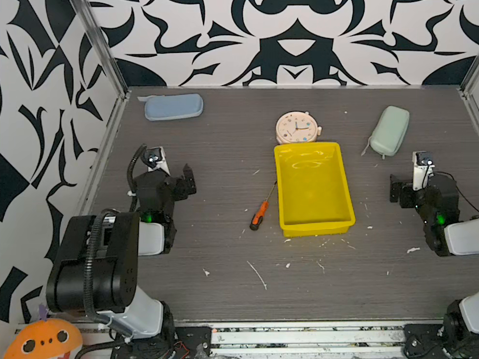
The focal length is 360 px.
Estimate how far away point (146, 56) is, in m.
1.179
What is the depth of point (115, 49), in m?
1.162
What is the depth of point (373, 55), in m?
1.186
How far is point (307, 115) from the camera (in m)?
1.122
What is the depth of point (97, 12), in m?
1.047
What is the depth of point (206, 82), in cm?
126.1
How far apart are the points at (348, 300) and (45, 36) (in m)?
0.950
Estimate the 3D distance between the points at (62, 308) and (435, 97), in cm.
115.9
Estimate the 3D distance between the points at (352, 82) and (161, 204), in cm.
78.4
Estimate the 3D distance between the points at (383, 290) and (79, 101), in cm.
94.9
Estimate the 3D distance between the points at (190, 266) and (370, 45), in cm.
82.9
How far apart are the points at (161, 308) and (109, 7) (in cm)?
81.2
